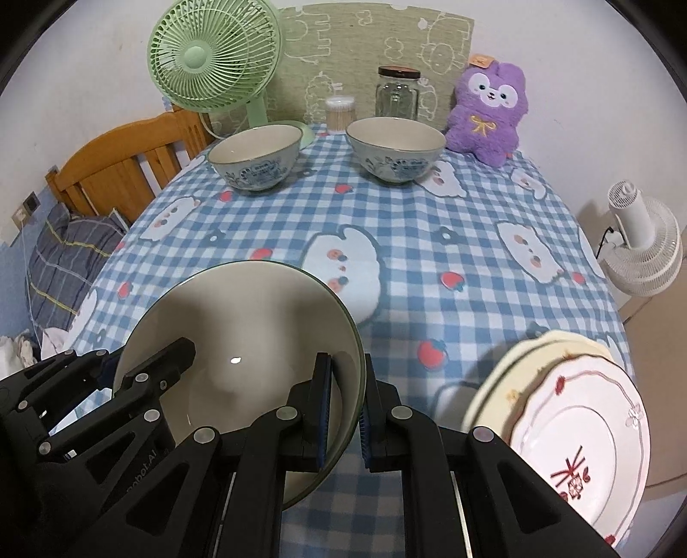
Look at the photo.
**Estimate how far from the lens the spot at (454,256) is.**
247 mm

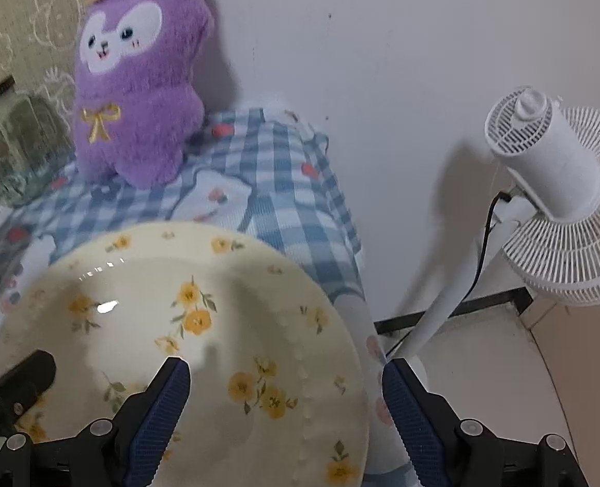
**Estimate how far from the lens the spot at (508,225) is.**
340 mm

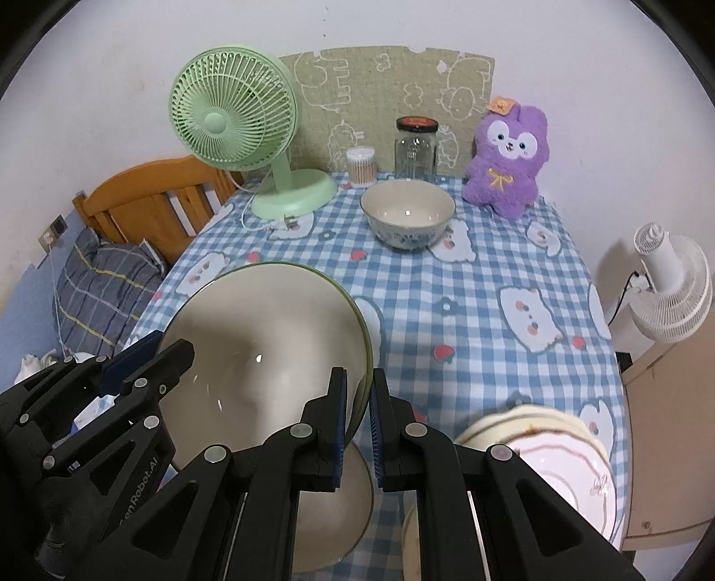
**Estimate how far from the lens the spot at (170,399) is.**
128 mm

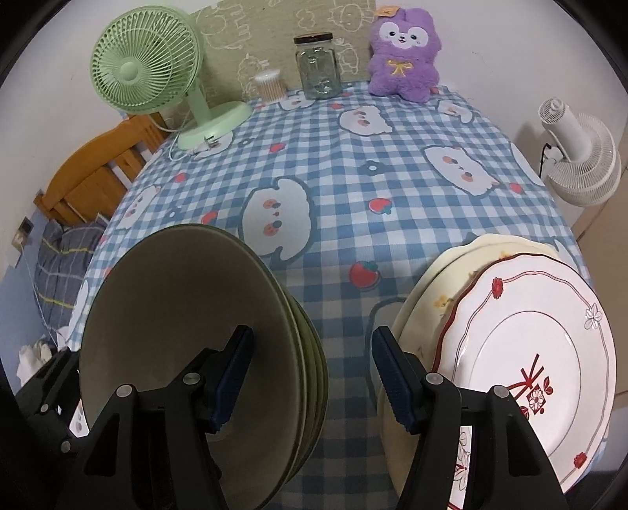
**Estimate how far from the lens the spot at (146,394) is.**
65 mm

